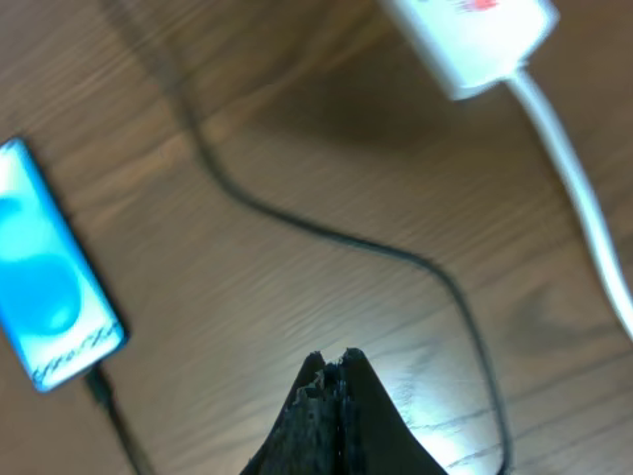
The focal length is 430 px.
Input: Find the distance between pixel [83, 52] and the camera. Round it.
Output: Somewhere near 0.29 m.
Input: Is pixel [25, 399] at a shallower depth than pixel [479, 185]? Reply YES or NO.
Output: NO
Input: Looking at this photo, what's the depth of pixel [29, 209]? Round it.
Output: It's 0.28 m away.
